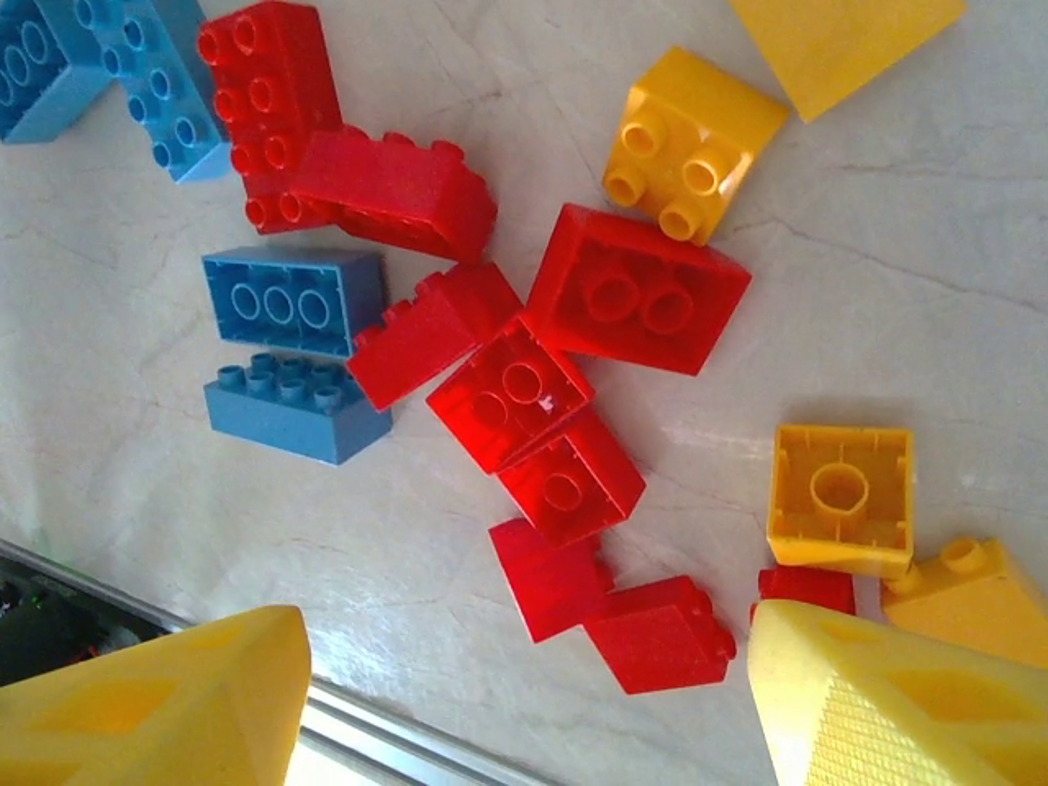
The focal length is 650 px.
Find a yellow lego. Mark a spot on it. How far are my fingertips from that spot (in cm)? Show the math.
Where the fingertips would meet: pixel (526, 637), depth ≈ 9.3 cm
Yellow lego: pixel (696, 126), depth ≈ 13.9 cm
Forward = object depth - fingertip depth = 13.9 - 9.3 = 4.6 cm
Right of the fingertips ≈ 3.8 cm
Down from the fingertips ≈ -9.3 cm
Total distance = sqrt(forward^2 + right^2 + down^2) = sqrt(4.6^2 + 3.8^2 + (-9.3)^2) = 11.0 cm
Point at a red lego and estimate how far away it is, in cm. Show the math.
Location: (627, 293)
Edges: (543, 264), (723, 329)
Size in pixels = sqrt((723 - 543)^2 + (329 - 264)^2) = 191 px
True size ≈ 5.0 cm
Depth = focal length * true size / size in pixels = 650 * 5.0 / 191 = 17.0 cm
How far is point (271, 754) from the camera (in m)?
0.081
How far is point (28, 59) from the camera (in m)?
0.230
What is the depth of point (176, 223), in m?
0.260
